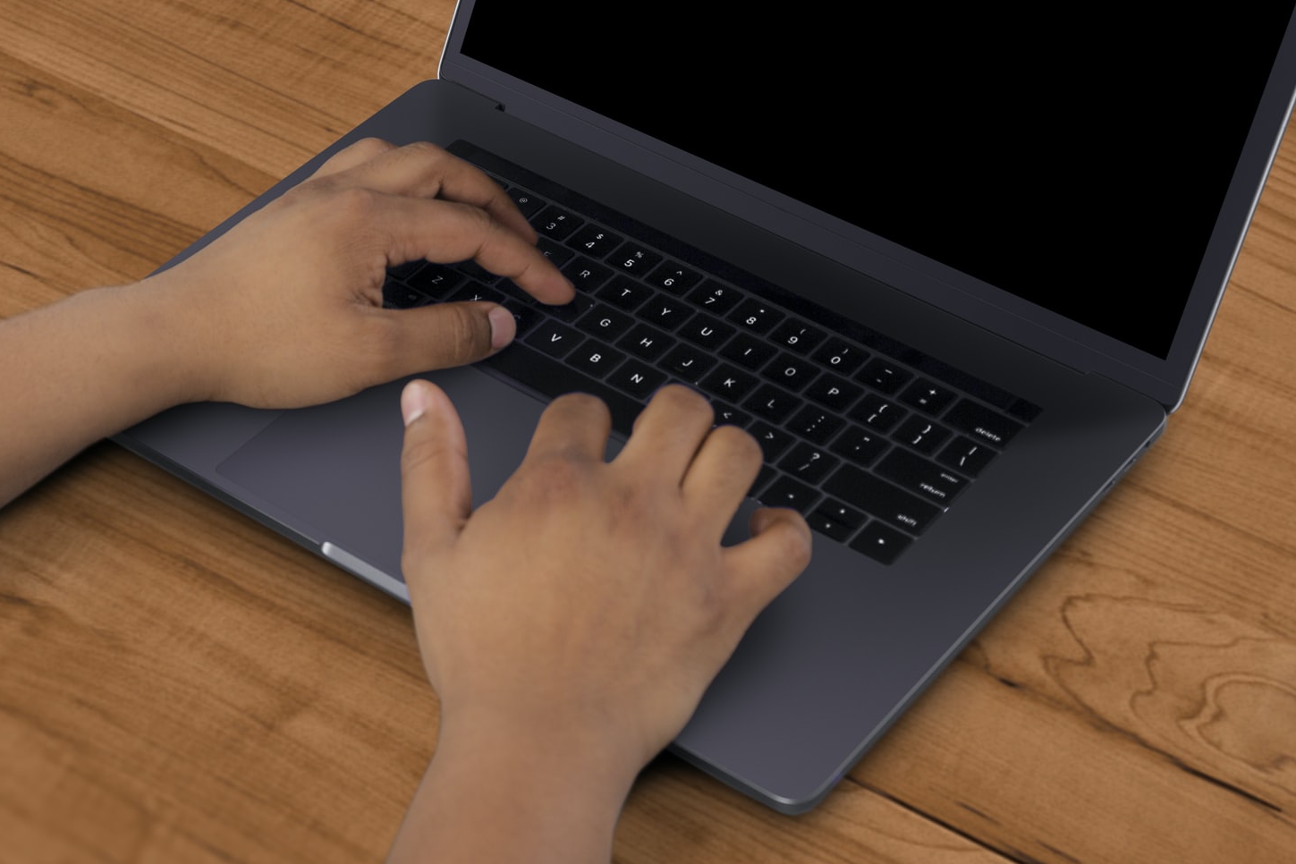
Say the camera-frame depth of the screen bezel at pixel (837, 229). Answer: 43.9 inches
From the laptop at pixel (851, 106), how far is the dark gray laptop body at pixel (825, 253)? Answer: 2.3 inches
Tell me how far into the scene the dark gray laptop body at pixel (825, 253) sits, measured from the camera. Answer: 44.1 inches
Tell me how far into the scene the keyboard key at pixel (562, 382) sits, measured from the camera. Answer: 42.3 inches
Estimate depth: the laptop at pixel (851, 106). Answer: 43.6 inches
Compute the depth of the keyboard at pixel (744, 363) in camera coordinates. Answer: 42.6 inches
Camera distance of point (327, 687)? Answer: 39.2 inches
